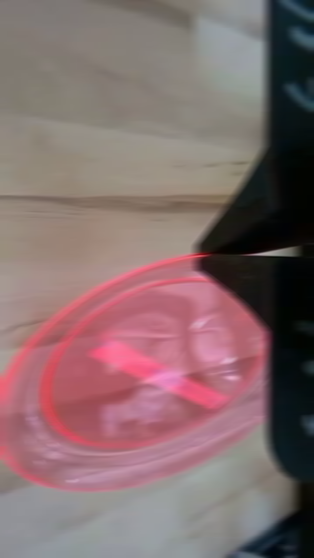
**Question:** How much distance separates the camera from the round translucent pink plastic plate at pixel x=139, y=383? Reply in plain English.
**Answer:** That's 0.201 meters.

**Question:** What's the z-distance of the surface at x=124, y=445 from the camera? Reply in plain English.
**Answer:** Depth: 0.202 meters.

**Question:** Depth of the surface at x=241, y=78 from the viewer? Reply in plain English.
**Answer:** 0.225 meters, roughly.

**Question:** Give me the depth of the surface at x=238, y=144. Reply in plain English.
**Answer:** Somewhere near 0.228 meters.

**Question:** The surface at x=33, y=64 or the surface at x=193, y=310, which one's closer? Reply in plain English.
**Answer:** Should be the surface at x=33, y=64.

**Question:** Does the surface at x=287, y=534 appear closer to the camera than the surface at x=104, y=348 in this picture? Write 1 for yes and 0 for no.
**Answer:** 0

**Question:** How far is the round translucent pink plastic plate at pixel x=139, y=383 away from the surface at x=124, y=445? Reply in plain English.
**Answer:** Roughly 0.047 meters in a straight line.

